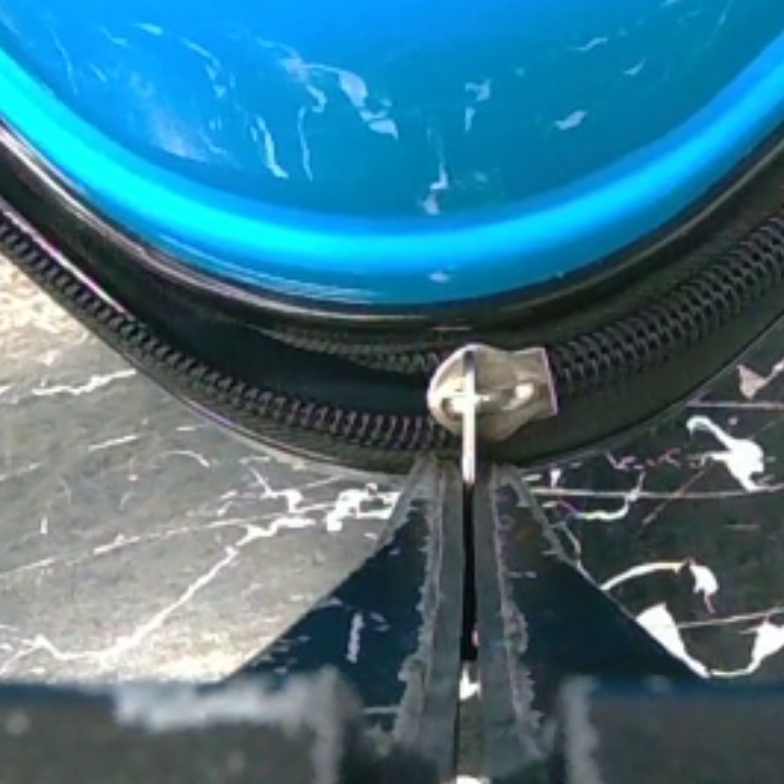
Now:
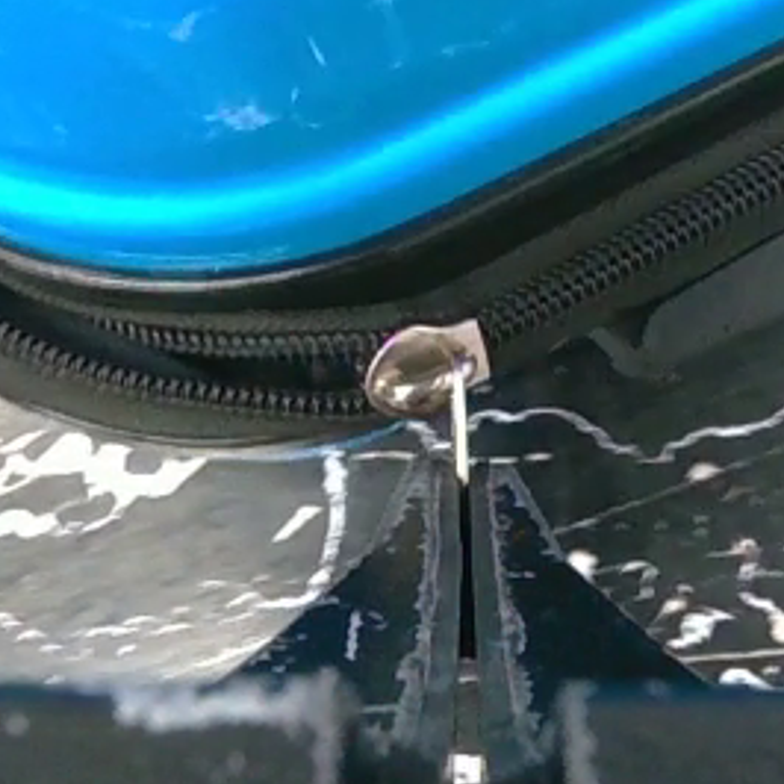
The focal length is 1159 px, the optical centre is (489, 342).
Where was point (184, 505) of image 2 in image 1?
hidden
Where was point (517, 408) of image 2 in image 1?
hidden
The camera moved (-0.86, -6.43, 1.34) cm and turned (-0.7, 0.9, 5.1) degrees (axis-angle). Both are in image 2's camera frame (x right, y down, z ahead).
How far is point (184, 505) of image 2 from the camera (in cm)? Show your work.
Match in image 1: hidden, so can't triangulate
Estimated depth ≈ 26.0 cm
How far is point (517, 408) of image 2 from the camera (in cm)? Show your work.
Match in image 1: hidden, so can't triangulate
Estimated depth ≈ 27.0 cm
